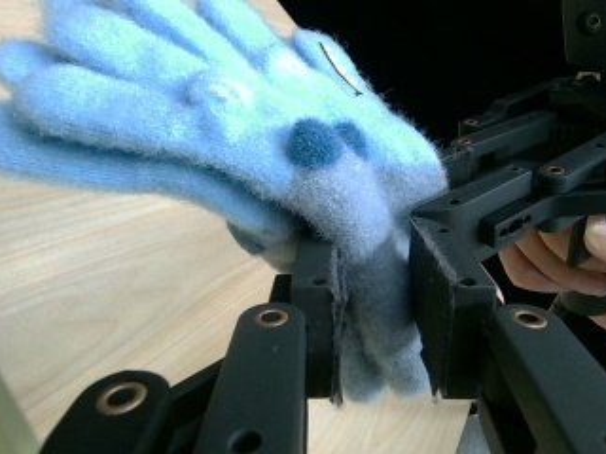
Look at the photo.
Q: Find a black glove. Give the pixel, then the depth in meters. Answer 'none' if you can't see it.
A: none
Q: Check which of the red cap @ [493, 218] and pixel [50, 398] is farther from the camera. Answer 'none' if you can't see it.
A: none
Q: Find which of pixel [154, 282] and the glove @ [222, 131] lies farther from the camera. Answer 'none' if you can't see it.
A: pixel [154, 282]
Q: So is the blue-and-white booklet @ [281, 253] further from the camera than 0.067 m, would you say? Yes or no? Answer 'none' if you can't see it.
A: none
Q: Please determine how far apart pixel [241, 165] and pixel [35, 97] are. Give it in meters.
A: 0.038 m
